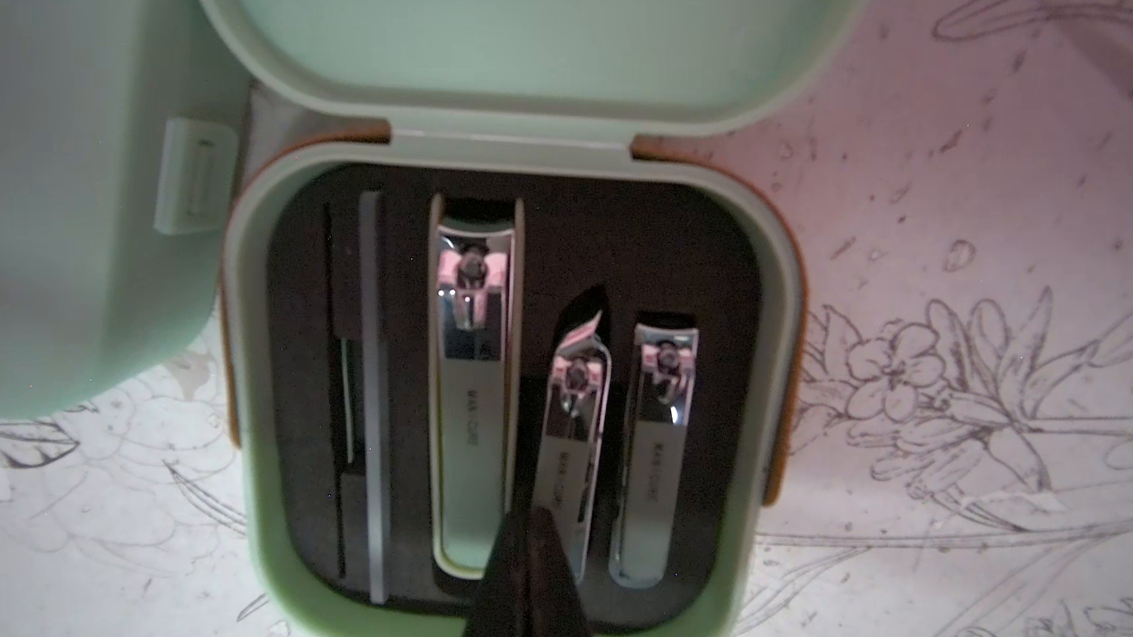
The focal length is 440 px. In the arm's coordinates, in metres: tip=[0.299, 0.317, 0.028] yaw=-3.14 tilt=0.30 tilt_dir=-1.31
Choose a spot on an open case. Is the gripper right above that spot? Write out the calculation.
Open case: pixel (521, 36)
Spot straight below the gripper: (535, 487)
Gap right in the picture: about -0.003 m
Gap up in the picture: about 0.093 m
Picture right, in the arm's axes = (cos(yaw), sin(yaw)) = (cos(-3.14), sin(-3.14)) = (-1.000, -0.002)
Picture up, in the arm's axes = (-sin(yaw), cos(yaw)) = (0.002, -1.000)
Move = gap right * picture right + gap up * picture up = -0.003 * (-1.000, -0.002) + 0.093 * (0.002, -1.000) = (0.003, -0.093) m
Target = tip + move = (0.299, 0.317) + (0.003, -0.093) = (0.302, 0.224) m
Length of the move = sqrt(0.003^2 + (-0.093)^2) = 0.093 m
Lined up (within 0.02 m)? 0.093 >= 0.02, so no
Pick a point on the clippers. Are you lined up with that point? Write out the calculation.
Clippers: pixel (476, 391)
Spot straight below the gripper: (535, 487)
Gap right in the picture: about -0.012 m
Gap up in the picture: about 0.031 m
Picture right, in the arm's axes = (cos(yaw), sin(yaw)) = (cos(-3.14), sin(-3.14)) = (-1.000, -0.002)
Picture up, in the arm's axes = (-sin(yaw), cos(yaw)) = (0.002, -1.000)
Move = gap right * picture right + gap up * picture up = -0.012 * (-1.000, -0.002) + 0.031 * (0.002, -1.000) = (0.012, -0.031) m
Target = tip + move = (0.299, 0.317) + (0.012, -0.031) = (0.311, 0.286) m
Length of the move = sqrt(0.012^2 + (-0.031)^2) = 0.033 m
Lined up (within 0.02 m)? 0.033 >= 0.02, so no
